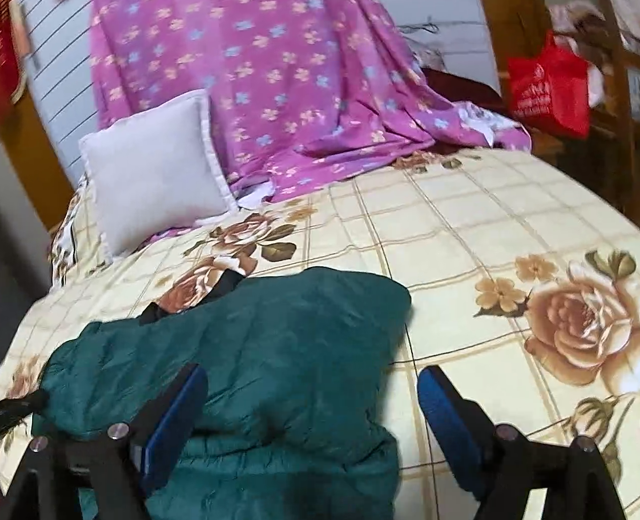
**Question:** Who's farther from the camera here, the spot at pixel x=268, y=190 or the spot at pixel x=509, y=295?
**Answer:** The spot at pixel x=268, y=190 is deeper.

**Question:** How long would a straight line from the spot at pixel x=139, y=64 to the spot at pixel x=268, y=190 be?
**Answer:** Somewhere around 60.7 centimeters.

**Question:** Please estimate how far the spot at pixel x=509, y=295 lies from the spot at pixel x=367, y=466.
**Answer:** Looks like 21.7 centimeters.

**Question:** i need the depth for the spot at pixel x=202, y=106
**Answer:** Around 72.8 centimeters.

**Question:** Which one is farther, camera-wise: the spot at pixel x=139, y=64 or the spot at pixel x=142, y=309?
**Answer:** The spot at pixel x=139, y=64 is deeper.

